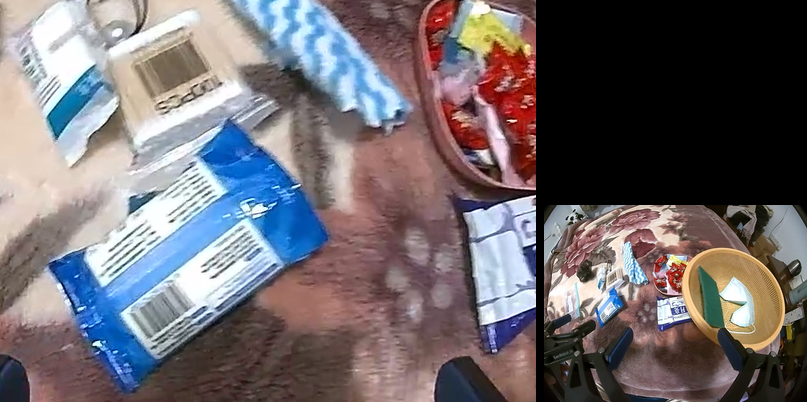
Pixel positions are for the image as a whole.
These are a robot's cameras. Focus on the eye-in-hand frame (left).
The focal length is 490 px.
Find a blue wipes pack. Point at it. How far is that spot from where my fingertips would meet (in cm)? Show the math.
Where the fingertips would meet: pixel (236, 351), depth ≈ 13.1 cm
Blue wipes pack: pixel (187, 248), depth ≈ 22.0 cm
Forward = object depth - fingertip depth = 22.0 - 13.1 = 8.9 cm
Right of the fingertips ≈ -2.2 cm
Down from the fingertips ≈ -2.3 cm
Straight-line distance = √(forward² + right² + down²) = √(8.9² + (-2.2)² + (-2.3)²) = 9.5 cm
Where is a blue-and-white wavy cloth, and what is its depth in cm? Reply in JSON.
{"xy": [294, 10], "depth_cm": 26.1}
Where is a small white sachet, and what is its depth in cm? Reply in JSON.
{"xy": [64, 82], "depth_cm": 24.6}
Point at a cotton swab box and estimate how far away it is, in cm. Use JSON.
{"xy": [179, 86], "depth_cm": 25.8}
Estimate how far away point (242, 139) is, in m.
0.232
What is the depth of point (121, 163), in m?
0.270
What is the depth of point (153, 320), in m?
0.221
